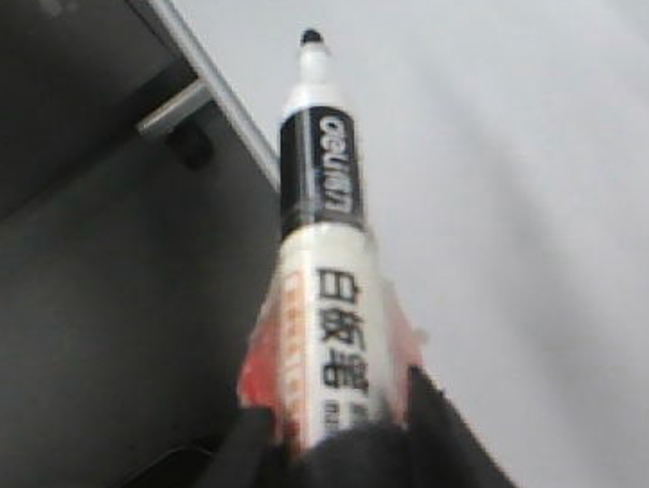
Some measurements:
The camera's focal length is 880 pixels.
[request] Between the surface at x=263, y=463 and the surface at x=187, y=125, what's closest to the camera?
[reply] the surface at x=263, y=463
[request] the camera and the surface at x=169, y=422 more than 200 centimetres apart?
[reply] nope
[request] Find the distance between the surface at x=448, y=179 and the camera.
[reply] 32.1 centimetres
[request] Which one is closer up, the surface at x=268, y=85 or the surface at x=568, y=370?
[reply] the surface at x=568, y=370
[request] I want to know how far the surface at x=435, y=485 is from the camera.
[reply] 9.7 centimetres
